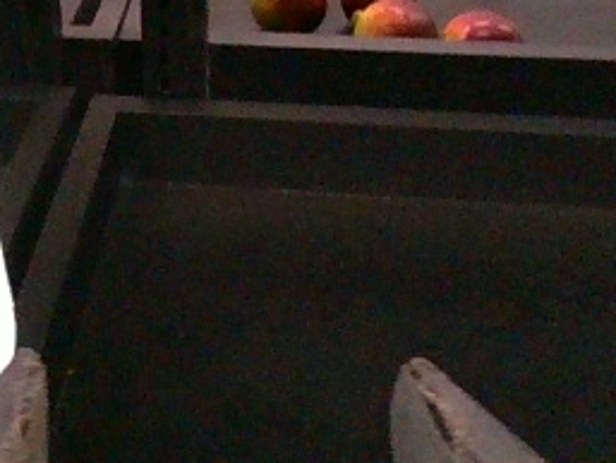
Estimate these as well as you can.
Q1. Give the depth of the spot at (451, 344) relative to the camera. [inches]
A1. 27.4 inches

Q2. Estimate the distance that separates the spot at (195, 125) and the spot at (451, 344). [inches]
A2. 10.6 inches

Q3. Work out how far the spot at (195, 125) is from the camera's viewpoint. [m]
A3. 0.790 meters

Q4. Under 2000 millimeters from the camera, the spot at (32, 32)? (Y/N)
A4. Y

